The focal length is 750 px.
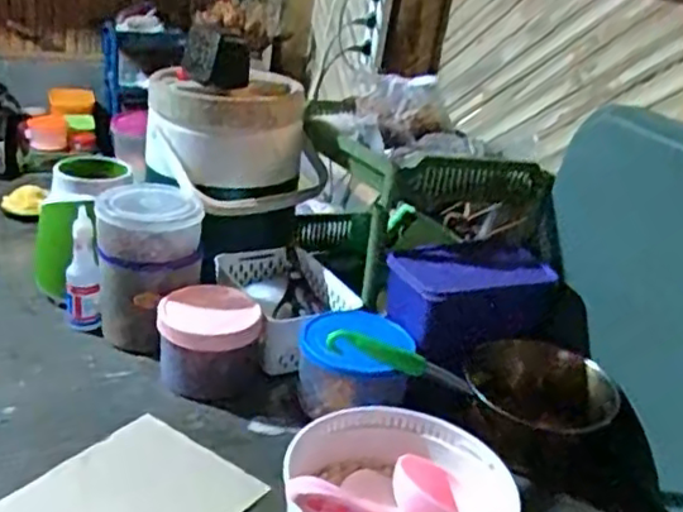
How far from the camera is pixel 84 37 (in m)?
2.312

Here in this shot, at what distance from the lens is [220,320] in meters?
0.897

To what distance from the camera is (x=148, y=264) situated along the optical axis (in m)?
0.941

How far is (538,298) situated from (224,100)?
1.638 feet

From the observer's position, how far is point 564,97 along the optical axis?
1.155 m

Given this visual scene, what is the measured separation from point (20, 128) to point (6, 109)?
0.119 metres

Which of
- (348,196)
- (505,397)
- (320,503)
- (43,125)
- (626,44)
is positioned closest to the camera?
(320,503)

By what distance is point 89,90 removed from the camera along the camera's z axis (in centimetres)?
255.9

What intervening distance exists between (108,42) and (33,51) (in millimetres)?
262

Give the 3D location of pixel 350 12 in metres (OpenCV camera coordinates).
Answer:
(0.018, -0.485, 1.487)

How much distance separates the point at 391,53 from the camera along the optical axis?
5.021 feet

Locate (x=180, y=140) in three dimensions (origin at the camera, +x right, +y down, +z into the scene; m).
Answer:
(-0.230, -0.165, 1.053)

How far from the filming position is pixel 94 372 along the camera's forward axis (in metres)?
0.942

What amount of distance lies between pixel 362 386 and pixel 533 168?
390 mm

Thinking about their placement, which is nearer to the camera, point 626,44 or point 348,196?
point 626,44

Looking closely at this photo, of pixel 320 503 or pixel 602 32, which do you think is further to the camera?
pixel 602 32

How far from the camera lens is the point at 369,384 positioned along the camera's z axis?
0.888 meters

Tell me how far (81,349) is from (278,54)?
1.344m

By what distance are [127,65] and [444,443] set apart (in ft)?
6.582

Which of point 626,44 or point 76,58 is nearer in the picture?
point 626,44

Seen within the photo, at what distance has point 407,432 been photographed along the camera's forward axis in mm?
750

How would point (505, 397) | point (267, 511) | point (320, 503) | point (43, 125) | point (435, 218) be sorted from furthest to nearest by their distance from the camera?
point (43, 125) → point (435, 218) → point (505, 397) → point (267, 511) → point (320, 503)

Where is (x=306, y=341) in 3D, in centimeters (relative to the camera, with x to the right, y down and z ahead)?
(-4.3, 10.5, 90.7)
